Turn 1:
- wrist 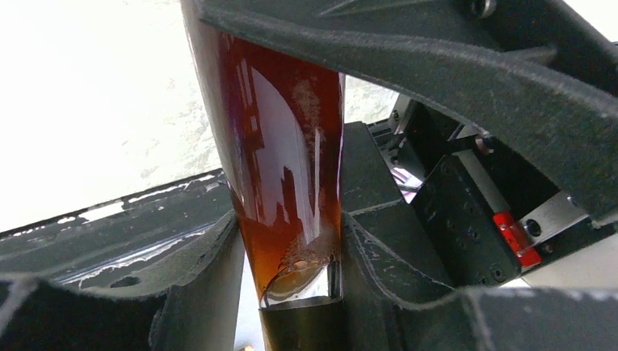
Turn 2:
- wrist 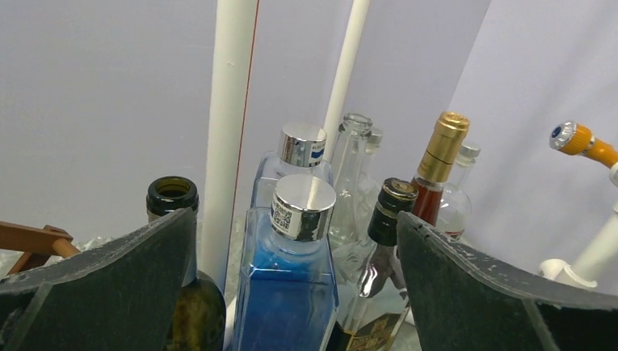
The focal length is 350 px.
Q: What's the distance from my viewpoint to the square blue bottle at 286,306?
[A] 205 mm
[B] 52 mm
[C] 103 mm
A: [A]
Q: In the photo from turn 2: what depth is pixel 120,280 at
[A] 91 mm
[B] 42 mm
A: [A]
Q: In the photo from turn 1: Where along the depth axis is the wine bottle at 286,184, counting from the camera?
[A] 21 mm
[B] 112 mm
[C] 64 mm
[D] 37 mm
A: [B]
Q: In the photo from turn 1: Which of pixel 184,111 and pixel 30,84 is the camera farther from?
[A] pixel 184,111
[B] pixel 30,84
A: [A]
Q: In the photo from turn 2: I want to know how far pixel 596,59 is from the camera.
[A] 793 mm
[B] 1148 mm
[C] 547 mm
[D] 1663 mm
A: [C]
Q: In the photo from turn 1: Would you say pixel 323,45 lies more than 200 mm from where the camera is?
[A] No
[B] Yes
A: [A]
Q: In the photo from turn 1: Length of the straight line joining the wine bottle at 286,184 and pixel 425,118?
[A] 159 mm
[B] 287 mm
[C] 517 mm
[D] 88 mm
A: [D]
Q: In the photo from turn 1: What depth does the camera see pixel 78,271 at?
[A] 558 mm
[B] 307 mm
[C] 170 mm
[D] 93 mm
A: [B]
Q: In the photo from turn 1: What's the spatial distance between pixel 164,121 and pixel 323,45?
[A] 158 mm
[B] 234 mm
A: [B]
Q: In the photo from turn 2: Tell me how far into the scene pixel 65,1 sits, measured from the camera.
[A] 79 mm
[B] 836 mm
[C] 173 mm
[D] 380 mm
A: [D]
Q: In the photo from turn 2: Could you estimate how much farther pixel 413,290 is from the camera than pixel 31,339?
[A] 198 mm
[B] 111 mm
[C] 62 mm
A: [C]
